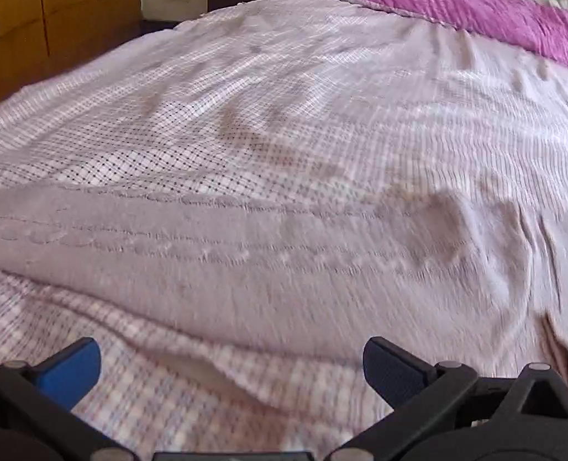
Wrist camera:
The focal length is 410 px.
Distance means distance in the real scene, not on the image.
The point at <200, 95> and the point at <215, 427> sit about 378mm from each other.
The distance between the lens and the point at <322, 160> is 351mm.
Looking at the point at <550, 95> and the point at <200, 95>, the one further back is the point at <550, 95>.
In the comparison between the point at <222, 253> and the point at <133, 319>, the closer to the camera is the point at <133, 319>.
A straight line from the point at <198, 99> to the point at <222, 253> would be 246mm long.
